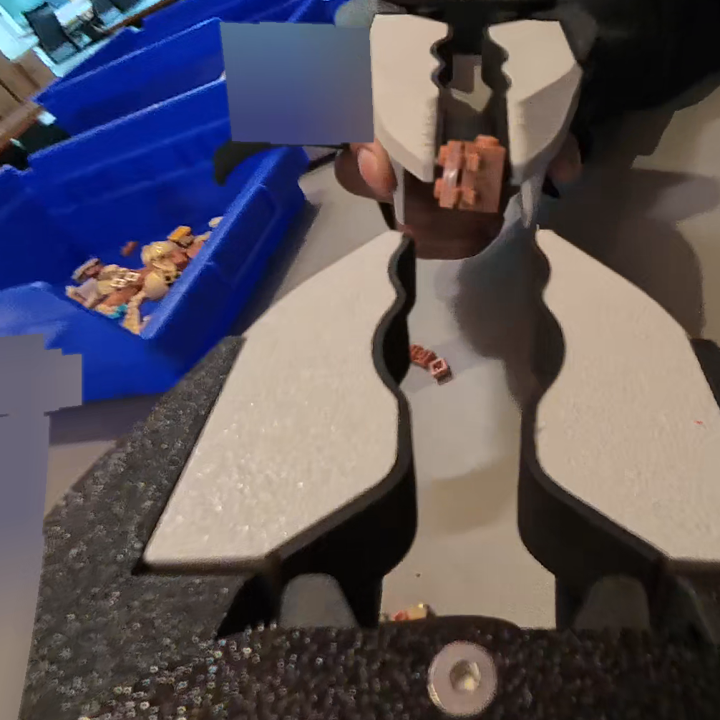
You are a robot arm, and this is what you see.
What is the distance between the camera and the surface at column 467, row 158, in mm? 131 mm.
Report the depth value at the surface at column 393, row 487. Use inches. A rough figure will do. 3 in.
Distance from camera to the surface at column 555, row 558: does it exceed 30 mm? Yes.
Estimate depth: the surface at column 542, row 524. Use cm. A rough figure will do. 7 cm.
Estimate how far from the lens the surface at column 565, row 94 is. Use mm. 149 mm.
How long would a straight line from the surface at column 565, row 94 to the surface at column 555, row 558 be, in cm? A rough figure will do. 13 cm.
